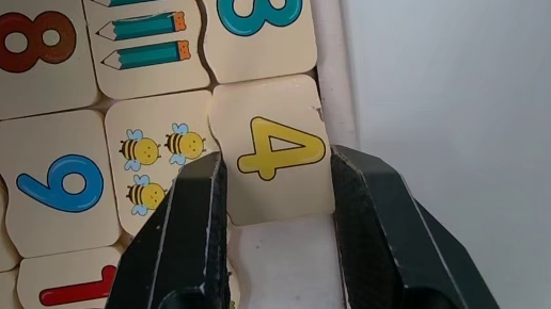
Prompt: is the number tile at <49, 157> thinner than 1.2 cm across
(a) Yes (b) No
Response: b

